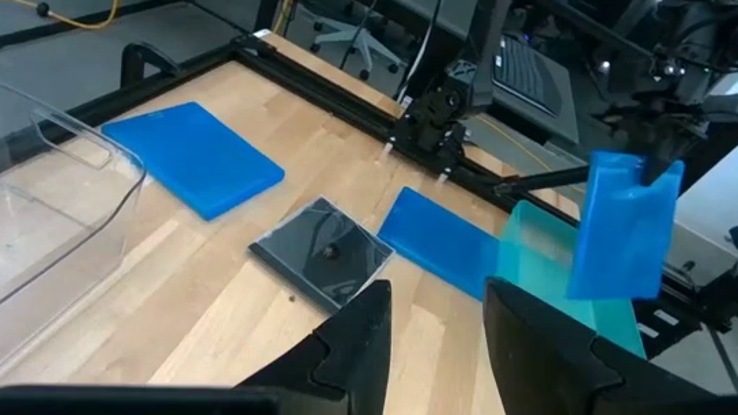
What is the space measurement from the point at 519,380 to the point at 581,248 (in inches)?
19.10

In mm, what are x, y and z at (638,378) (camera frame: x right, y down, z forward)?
(36, 23, 56)

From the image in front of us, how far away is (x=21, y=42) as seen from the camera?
2.061m

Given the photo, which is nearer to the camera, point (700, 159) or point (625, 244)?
point (625, 244)

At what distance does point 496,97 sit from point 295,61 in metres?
0.462

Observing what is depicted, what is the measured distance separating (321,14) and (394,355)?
3533mm

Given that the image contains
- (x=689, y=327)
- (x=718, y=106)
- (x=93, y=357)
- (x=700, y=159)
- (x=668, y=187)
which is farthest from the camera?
(x=689, y=327)

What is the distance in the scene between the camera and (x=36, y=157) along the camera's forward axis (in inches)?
18.62

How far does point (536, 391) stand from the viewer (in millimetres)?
73

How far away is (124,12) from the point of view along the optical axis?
8.412ft

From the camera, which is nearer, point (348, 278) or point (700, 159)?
point (348, 278)

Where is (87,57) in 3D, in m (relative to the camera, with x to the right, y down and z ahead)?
(-1.362, -0.724, 2.183)

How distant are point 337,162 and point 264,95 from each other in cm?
17.9

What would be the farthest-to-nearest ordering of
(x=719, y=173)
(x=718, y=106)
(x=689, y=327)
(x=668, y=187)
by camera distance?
1. (x=719, y=173)
2. (x=689, y=327)
3. (x=668, y=187)
4. (x=718, y=106)

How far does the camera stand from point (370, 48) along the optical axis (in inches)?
131.51

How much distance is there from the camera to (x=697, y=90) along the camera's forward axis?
462mm

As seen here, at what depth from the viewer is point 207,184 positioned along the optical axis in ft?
1.749

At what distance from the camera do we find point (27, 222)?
0.417 m

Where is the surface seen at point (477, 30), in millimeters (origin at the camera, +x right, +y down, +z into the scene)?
(166, -270, 672)

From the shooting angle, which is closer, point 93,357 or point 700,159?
point 93,357

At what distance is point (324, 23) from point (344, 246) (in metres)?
3.191

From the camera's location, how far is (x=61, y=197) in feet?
1.477

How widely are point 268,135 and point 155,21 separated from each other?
249.8cm
